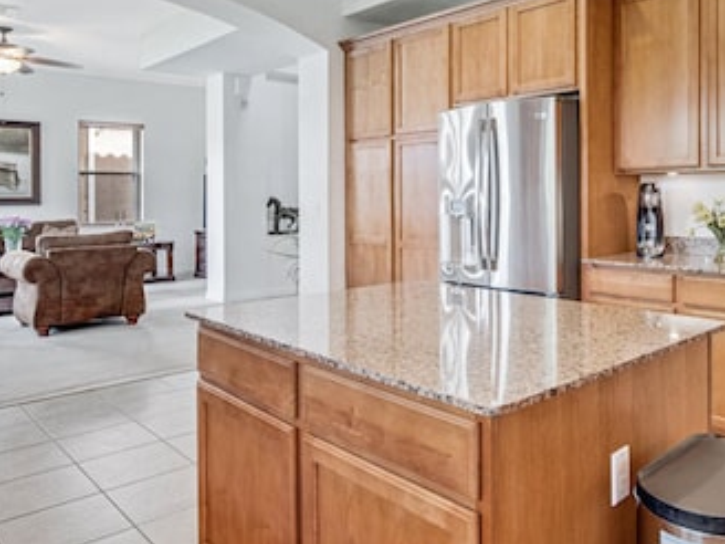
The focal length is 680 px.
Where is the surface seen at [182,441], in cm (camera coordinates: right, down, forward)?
(-91, 86, 380)

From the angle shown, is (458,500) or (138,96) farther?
(138,96)

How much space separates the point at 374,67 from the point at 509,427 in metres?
4.05

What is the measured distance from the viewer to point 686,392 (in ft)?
5.60

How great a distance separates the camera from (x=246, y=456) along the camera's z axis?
2.08 metres

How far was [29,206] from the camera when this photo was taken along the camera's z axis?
9704 millimetres

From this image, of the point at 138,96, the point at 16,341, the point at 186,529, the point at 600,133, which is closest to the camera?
the point at 186,529

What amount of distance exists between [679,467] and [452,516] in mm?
560

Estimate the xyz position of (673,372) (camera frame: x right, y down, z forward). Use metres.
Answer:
(0.79, 0.25, 1.65)

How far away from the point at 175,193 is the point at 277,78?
287 centimetres

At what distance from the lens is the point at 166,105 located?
10.6 m

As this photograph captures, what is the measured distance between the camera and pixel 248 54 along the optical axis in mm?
6929

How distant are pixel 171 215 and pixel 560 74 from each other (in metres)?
8.12

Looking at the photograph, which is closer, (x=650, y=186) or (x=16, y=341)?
(x=650, y=186)

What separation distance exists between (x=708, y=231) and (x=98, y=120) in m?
8.83

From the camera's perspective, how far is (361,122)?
16.6 ft

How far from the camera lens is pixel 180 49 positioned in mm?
6923

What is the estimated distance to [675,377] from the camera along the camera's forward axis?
1661 mm

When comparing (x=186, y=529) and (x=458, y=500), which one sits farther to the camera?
(x=186, y=529)

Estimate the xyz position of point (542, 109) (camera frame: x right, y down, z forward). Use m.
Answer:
(1.00, -0.90, 3.56)

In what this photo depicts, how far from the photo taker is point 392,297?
253 centimetres

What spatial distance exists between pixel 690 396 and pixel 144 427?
10.3 feet

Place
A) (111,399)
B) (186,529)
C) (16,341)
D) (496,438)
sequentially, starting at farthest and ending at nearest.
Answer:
1. (16,341)
2. (111,399)
3. (186,529)
4. (496,438)
